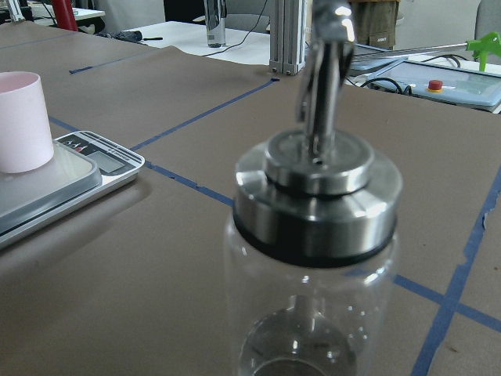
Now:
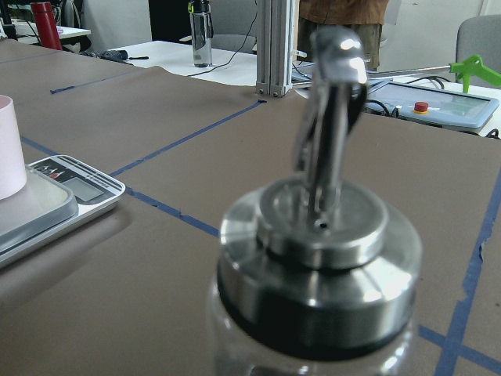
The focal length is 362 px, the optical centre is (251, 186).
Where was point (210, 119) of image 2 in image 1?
[224, 97]
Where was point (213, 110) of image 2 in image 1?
[227, 89]
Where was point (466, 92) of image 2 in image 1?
[482, 70]
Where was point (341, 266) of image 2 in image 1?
[334, 192]
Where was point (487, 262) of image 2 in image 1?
[489, 230]
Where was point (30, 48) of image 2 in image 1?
[48, 30]
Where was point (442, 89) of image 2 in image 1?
[458, 67]
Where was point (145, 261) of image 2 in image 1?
[165, 227]
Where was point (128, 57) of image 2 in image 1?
[143, 38]
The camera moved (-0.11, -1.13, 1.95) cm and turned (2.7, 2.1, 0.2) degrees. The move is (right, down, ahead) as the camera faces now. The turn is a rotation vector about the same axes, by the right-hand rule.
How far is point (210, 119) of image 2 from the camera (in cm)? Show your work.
Same point in image 1: (224, 97)
Lens distortion: small
Without the rotation = (224, 97) rotated by (-2.7, -2.1, -0.2) degrees = (211, 115)
Parallax in y = 115 - 119 = -4 px, too small to triangulate
Estimated depth: about 61.7 cm
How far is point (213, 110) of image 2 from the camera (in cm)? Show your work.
Same point in image 1: (227, 89)
Lens distortion: small
Without the rotation = (227, 89) rotated by (-2.7, -2.1, -0.2) degrees = (214, 107)
Parallax in y = 107 - 110 = -3 px, too small to triangulate
Estimated depth: about 65.5 cm
